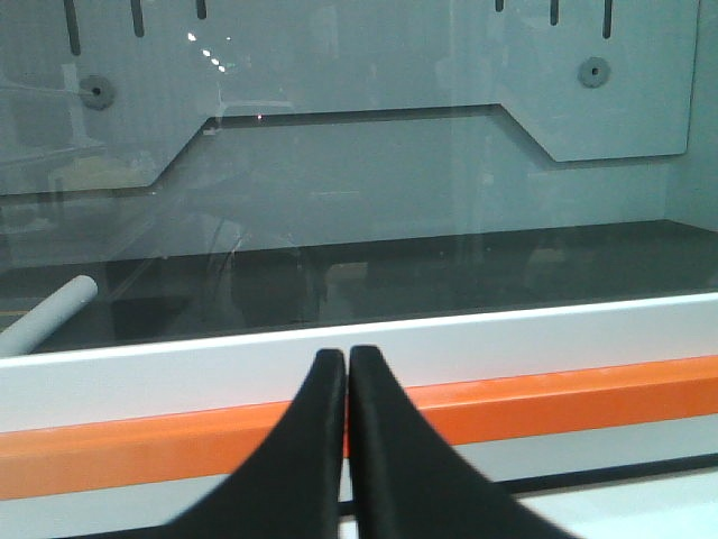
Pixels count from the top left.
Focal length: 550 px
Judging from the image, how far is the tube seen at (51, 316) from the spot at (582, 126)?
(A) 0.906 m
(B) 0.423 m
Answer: A
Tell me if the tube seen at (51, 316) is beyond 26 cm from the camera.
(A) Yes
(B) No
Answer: A
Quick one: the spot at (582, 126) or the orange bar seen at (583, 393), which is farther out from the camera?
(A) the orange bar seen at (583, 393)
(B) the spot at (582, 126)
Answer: B
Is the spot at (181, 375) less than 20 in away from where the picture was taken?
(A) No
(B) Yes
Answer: B
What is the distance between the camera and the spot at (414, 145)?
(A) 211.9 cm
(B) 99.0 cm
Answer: B
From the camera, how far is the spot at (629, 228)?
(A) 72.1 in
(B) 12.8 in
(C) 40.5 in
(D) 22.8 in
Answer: C
